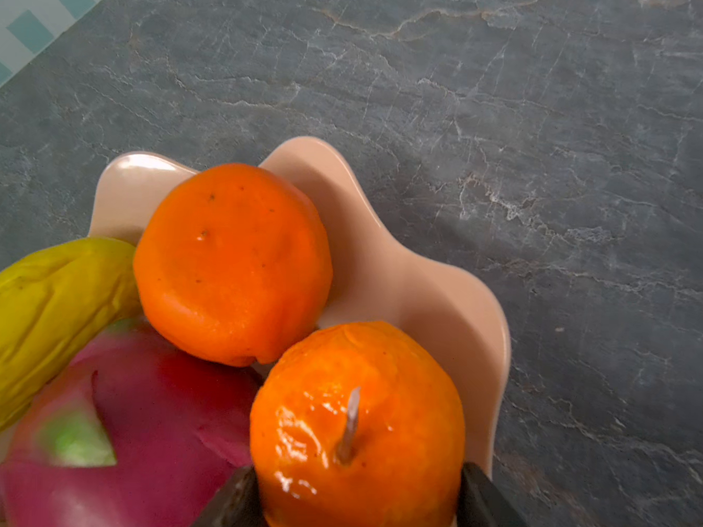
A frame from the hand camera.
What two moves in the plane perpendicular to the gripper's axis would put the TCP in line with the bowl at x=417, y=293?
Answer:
2.5 cm right, 2.4 cm up
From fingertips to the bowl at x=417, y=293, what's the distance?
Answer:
6.9 cm
